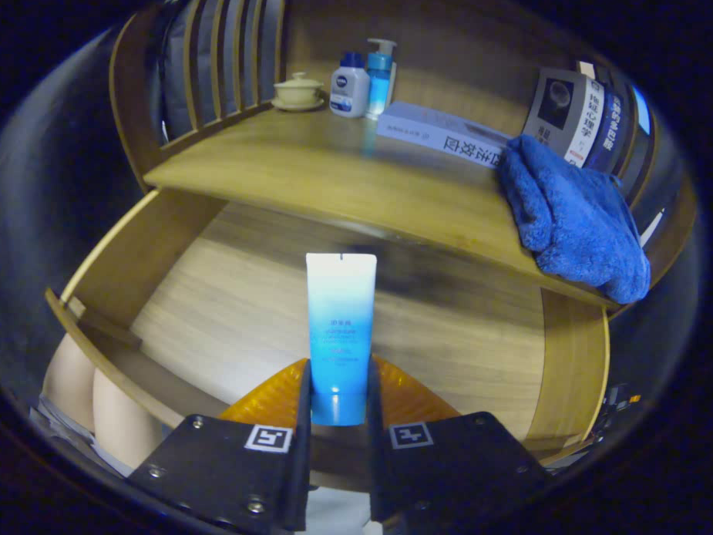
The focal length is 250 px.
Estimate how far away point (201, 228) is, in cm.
27.7
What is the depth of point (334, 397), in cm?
12.0
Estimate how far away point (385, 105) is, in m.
0.307
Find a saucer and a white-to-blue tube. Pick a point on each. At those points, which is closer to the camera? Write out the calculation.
Saucer: at (277, 104), depth ≈ 31.1 cm
White-to-blue tube: at (339, 271), depth ≈ 12.4 cm
Compare the depths: 12.4 < 31.1
Closer: white-to-blue tube
